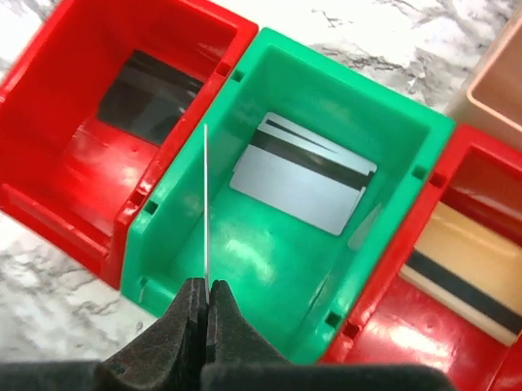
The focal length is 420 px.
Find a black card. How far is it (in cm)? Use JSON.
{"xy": [151, 97], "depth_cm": 32.4}
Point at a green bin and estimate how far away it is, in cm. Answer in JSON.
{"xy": [185, 209], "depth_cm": 26.5}
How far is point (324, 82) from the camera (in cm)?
24.3
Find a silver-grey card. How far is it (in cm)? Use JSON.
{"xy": [301, 175], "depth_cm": 30.0}
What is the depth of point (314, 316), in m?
0.238
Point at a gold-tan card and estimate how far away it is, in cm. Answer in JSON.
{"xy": [481, 272], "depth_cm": 27.1}
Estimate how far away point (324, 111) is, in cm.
27.1
